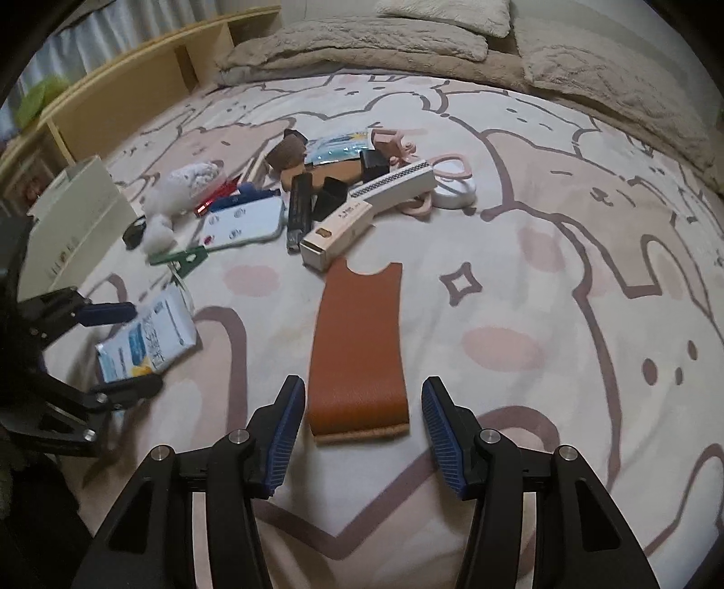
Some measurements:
farthest of pixel (274, 292) and the leather sleeve at (357, 354): Pixel (274, 292)
viewer distance to the bedspread at (565, 236): 0.186 m
camera-to-pixel (446, 526) distance: 0.097 m
camera-to-pixel (556, 373) distance: 0.129 m
